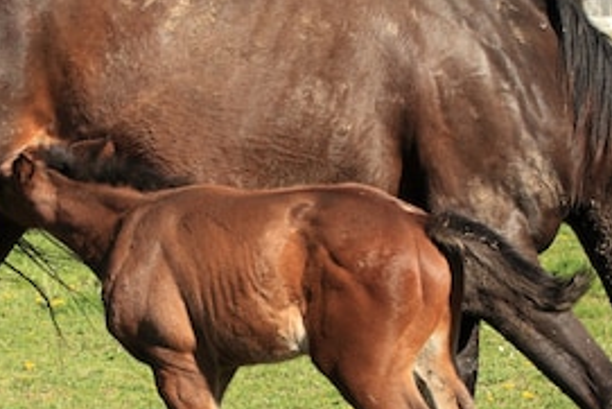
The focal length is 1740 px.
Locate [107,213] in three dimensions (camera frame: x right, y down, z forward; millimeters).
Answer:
(-653, 29, 5705)

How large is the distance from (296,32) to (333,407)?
10.00 feet

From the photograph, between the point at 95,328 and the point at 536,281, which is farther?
the point at 95,328

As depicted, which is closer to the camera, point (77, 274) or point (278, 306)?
point (278, 306)

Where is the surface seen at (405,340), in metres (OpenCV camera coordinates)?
(0.29, 0.40, 5.15)

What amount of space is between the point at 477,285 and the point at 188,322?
97 cm

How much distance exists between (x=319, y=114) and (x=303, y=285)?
90cm

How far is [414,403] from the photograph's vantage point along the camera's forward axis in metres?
5.18

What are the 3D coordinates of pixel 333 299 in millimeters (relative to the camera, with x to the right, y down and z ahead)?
(80, 281, 5168)

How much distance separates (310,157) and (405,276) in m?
1.00

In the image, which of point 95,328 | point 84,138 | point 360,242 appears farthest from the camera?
point 95,328

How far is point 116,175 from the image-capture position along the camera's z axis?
579 cm

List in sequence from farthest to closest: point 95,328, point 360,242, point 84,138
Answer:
point 95,328, point 84,138, point 360,242

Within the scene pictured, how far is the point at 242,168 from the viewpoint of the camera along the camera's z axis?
603 cm

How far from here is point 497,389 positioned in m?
8.80

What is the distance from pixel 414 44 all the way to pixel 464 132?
348 mm

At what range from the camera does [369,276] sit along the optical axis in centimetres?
509

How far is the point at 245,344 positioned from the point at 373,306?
0.46 metres

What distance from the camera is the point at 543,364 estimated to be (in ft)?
19.2

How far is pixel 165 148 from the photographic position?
6031mm

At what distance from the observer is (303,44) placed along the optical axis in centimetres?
601

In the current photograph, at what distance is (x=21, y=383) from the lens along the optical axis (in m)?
9.21
